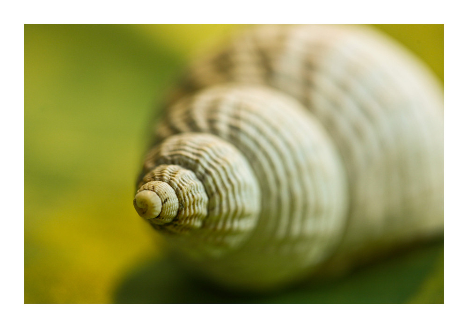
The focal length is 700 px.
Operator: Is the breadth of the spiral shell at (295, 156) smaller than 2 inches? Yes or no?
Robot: Yes.
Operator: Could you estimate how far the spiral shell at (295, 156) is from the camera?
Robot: Roughly 1.4 inches.
